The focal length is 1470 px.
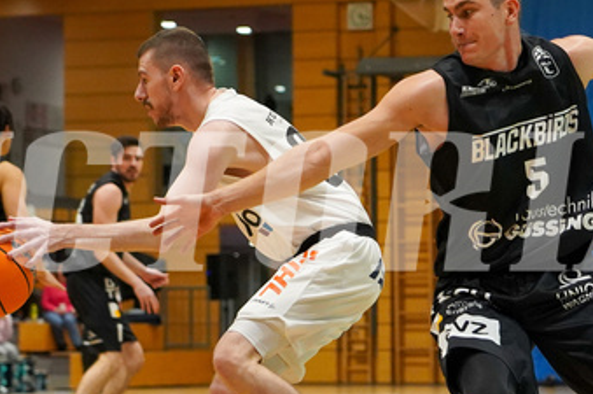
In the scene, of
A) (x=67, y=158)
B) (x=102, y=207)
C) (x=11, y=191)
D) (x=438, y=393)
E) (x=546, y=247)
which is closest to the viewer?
(x=546, y=247)

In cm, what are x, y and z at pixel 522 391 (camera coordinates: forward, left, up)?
(459, -70, -61)

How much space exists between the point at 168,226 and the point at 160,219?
0.12 feet

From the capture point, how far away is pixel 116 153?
1033cm

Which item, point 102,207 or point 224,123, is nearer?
point 224,123

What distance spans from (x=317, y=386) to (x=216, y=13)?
23.6 feet

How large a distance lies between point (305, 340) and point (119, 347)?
17.1 feet

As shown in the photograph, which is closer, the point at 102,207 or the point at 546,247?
the point at 546,247

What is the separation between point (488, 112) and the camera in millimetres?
4768

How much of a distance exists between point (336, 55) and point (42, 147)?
4966mm

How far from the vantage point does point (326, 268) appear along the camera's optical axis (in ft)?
17.0

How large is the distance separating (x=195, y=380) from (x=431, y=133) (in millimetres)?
17277

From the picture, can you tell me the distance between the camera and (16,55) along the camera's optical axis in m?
28.7

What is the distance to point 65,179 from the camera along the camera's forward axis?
23.4 meters

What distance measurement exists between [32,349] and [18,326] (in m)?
0.86

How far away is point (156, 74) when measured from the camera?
5.40m

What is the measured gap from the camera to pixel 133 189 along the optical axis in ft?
77.2

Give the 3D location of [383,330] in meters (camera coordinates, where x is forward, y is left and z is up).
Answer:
(21.91, -1.30, -1.98)

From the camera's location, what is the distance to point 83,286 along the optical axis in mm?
10296

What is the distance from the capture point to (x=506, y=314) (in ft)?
15.6

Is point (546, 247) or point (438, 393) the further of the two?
point (438, 393)

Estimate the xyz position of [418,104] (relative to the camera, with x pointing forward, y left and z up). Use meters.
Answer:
(4.72, -0.39, 0.30)

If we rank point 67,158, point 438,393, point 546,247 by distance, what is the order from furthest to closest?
1. point 67,158
2. point 438,393
3. point 546,247
